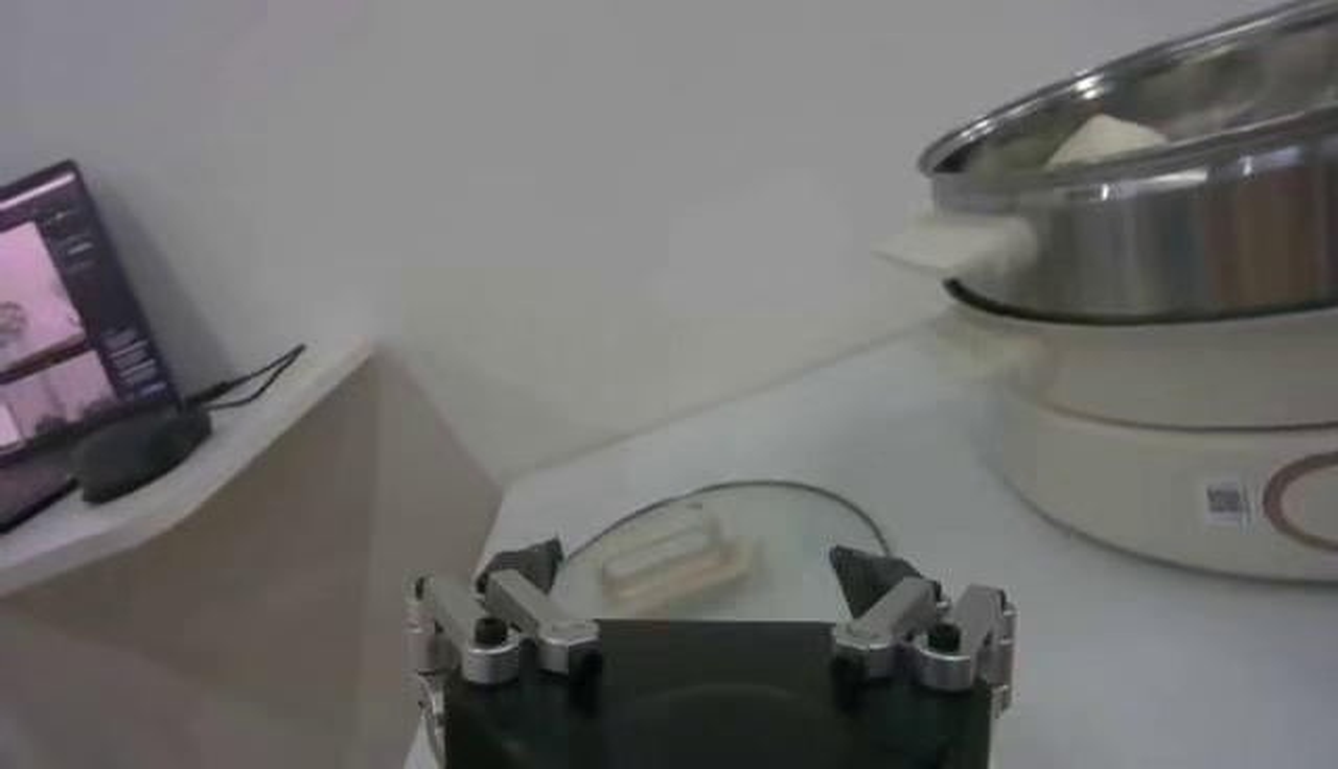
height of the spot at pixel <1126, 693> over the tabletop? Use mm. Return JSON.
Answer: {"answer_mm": 0}
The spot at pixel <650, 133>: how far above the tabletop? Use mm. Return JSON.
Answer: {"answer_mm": 279}
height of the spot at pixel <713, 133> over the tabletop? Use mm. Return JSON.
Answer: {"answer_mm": 258}
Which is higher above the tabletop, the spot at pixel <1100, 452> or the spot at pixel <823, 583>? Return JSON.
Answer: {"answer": "spot at pixel <1100, 452>"}
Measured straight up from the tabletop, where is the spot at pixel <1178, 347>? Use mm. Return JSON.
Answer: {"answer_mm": 139}
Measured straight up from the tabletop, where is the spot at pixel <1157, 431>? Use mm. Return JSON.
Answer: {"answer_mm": 93}
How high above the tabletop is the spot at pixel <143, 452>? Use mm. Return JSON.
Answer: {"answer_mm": 220}
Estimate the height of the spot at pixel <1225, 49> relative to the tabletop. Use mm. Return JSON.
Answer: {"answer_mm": 209}
